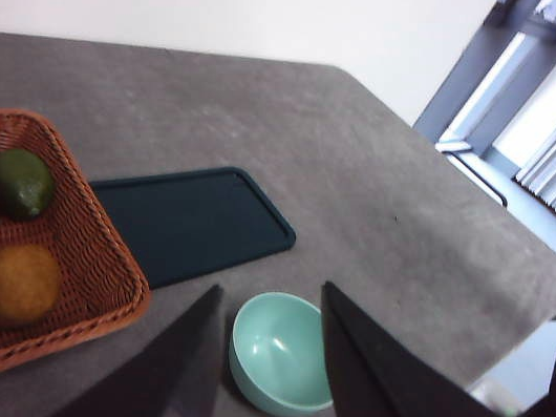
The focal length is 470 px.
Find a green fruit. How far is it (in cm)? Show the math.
Pixel: (22, 178)
Edges: (7, 151), (38, 214)
Span in the image = √((38 - 7)² + (214 - 151)²) = 70 px
Real span ≈ 7.2 cm
Distance = focal length × real span / span in the image = 470 × 7.2 / 70 = 48.3 cm
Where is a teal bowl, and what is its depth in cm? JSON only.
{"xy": [277, 351], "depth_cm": 50.0}
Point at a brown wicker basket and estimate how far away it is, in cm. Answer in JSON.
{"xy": [104, 287], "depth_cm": 43.8}
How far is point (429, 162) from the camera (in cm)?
106.6
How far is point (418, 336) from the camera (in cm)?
61.4
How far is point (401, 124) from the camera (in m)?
1.18
